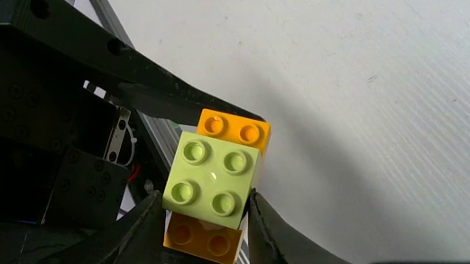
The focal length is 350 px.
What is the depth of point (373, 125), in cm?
26.7
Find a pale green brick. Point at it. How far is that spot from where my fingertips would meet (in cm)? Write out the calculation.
Where the fingertips would meet: pixel (207, 200), depth ≈ 14.9 cm
Pale green brick: pixel (213, 177), depth ≈ 13.4 cm
Ahead = object depth − fingertip depth = 13.4 − 14.9 = -1.5 cm
Right of the fingertips ≈ 0.3 cm
Down from the fingertips ≈ -1.0 cm
Straight-line distance = √(ahead² + right² + down²) = √((-1.5)² + 0.3² + (-1.0)²) = 1.8 cm
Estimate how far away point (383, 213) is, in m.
0.267
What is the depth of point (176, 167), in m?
0.137
